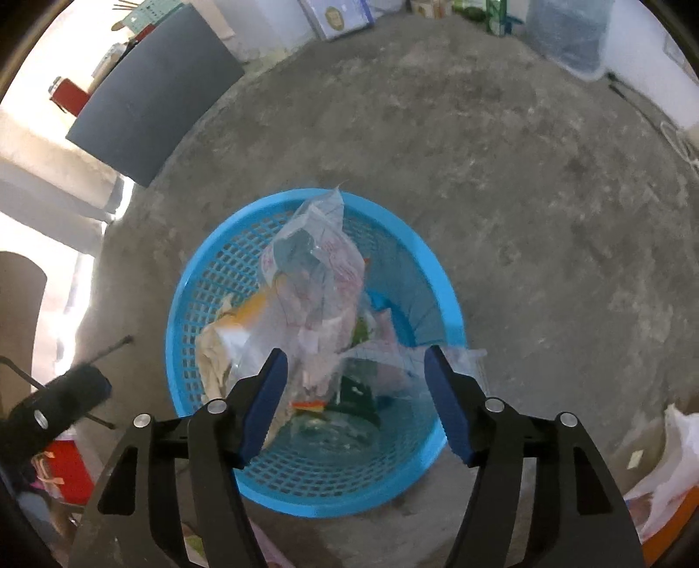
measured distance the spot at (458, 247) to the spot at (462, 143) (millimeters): 215
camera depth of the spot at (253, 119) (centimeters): 59.0
